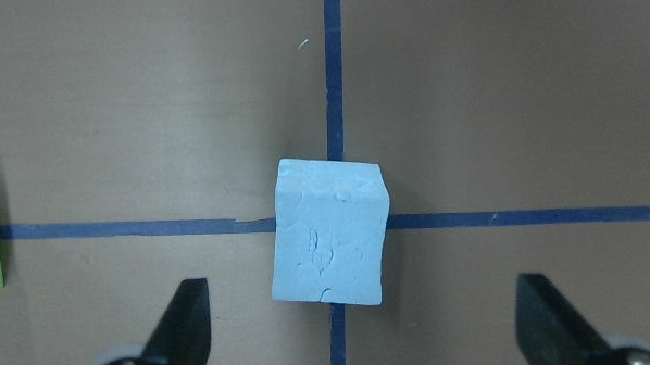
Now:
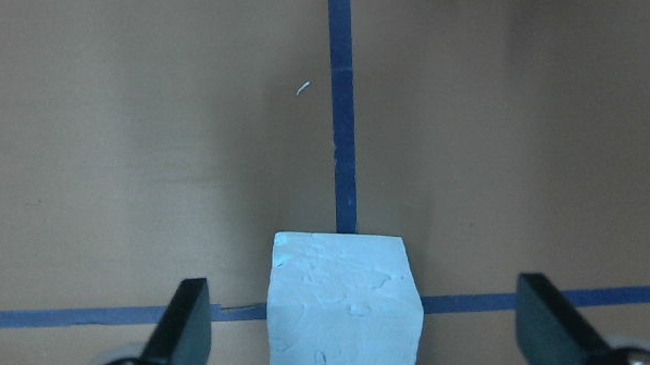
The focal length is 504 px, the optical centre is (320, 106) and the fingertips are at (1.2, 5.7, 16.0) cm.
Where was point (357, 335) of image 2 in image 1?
[341, 217]
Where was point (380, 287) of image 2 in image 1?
[359, 187]
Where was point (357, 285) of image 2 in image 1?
[341, 185]
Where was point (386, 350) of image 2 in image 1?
[362, 229]
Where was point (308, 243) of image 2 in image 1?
[305, 165]
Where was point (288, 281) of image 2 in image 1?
[290, 182]
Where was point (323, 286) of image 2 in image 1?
[316, 184]
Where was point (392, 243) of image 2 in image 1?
[370, 166]
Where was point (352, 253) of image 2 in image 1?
[339, 171]
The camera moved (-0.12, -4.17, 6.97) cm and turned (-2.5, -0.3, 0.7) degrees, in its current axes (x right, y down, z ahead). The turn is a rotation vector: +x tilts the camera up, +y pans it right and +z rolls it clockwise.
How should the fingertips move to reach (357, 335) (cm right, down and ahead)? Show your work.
Match in image 1: (341, 217)
Lens distortion: small
Corrected for the turn = (341, 217) rotated by (2.5, 0.3, -0.7) degrees = (345, 194)
Parallax in y = 194 − 335 = -141 px
Pixels from centre = 194 − 106 = 88 px
Depth = (focal length × move down − pixels from centre × move ahead) / parallax = (504 × (-4.17) − 88 × 6.97) / (-141) = (-2101.68 − 613.36) / (-141) = -2715.04 / (-141) = 19.3 cm
Right of the camera = (x − centre x) × depth / focal length = (357 − 320) × 19.3 / 504 = 1.4 cm
Down from the camera = (y − centre y) × depth / focal length = (335 − 106) × 19.3 / 504 = 8.8 cm
Offset = (right, down, depth) − fingertips = (1.4, 8.8, 19.3) − (1.2, 5.7, 16.0) = (0.2, 3.1, 3.3) cm
If I closed now, would that point be between the fingertips? no
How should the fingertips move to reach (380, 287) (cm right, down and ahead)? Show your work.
Match in image 1: (359, 187)
Lens distortion: small
Corrected for the turn = (359, 187) rotated by (2.5, 0.3, -0.7) degrees = (362, 164)
Parallax in y = 164 − 287 = -123 px
Pixels from centre = 164 − 106 = 58 px
Depth = (focal length × move down − pixels from centre × move ahead) / parallax = (504 × (-4.17) − 58 × 6.97) / (-123) = (-2101.68 − 404.26) / (-123) = -2505.94 / (-123) = 20.4 cm
Right of the camera = (x − centre x) × depth / focal length = (380 − 320) × 20.4 / 504 = 2.4 cm
Down from the camera = (y − centre y) × depth / focal length = (287 − 106) × 20.4 / 504 = 7.3 cm
Offset = (right, down, depth) − fingertips = (2.4, 7.3, 20.4) − (1.2, 5.7, 16.0) = (1.2, 1.6, 4.4) cm
If I closed now, would that point be between the fingertips? no
